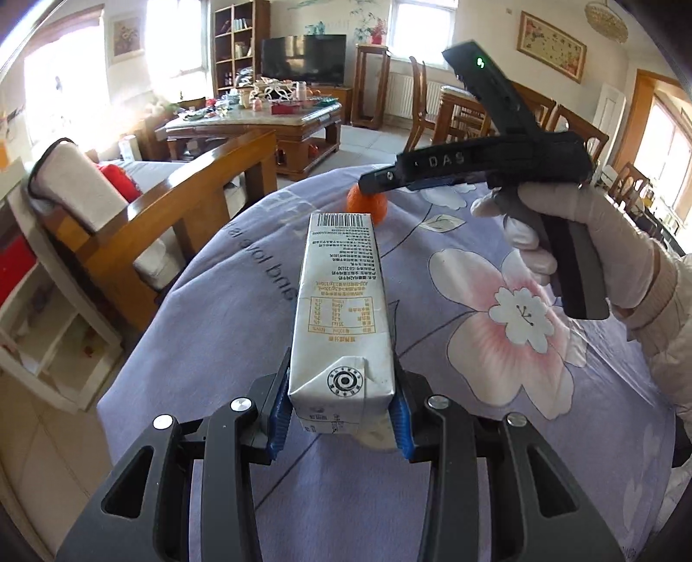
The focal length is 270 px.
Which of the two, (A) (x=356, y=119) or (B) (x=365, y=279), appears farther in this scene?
(A) (x=356, y=119)

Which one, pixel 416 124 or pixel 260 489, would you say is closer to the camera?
pixel 260 489

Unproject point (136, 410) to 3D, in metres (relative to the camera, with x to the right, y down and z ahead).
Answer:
(-0.118, 0.070, 0.109)

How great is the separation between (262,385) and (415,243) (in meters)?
0.18

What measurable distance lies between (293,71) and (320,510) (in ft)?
12.78

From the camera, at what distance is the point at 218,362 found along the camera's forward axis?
13.6 cm

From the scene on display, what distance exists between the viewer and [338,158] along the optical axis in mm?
2030

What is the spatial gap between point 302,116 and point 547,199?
176.4cm

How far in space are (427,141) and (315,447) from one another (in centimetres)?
298.7

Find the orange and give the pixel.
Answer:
(367, 208)

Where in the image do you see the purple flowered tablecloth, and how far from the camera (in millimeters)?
(225, 311), 158 millimeters

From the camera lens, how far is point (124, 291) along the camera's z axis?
53.1 centimetres

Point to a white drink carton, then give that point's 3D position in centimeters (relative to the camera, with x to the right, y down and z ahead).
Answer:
(341, 303), at (0.1, 0.6, 10.9)

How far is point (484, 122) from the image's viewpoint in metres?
1.30

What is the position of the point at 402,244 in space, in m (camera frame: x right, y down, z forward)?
(0.052, -0.038, 0.220)

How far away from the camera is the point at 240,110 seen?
1.65 m

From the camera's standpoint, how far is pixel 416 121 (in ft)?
5.87

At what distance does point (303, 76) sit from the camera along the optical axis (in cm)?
261.1

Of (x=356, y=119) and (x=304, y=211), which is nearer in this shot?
(x=304, y=211)

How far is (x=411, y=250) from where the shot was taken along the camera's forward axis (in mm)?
216
